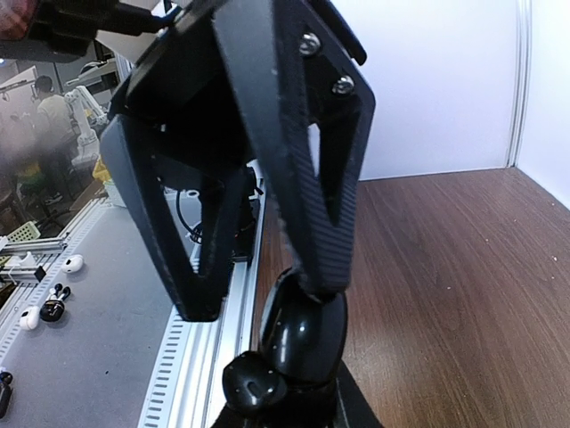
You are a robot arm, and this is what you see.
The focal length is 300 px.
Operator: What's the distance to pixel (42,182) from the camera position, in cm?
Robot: 181.0
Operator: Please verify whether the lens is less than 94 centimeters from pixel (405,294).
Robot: yes
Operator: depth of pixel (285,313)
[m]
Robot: 0.068
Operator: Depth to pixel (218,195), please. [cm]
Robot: 12.5
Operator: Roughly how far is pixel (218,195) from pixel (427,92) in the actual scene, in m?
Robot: 0.688
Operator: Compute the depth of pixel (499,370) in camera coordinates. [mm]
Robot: 266
